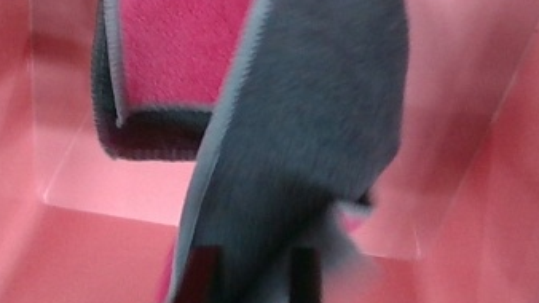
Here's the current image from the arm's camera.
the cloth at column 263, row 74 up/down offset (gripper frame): 0.053 m up
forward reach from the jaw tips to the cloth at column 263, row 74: 0.029 m
